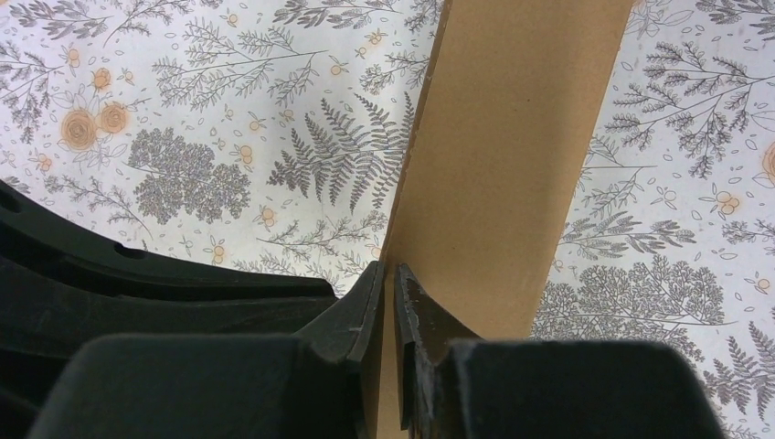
- Is the cardboard at (525, 50) still farther away than 88 mm along the line the tool tip is pointing? Yes or no?
- No
- In image terms, is the cardboard at (525, 50) left of the end effector? Yes or no?
- No
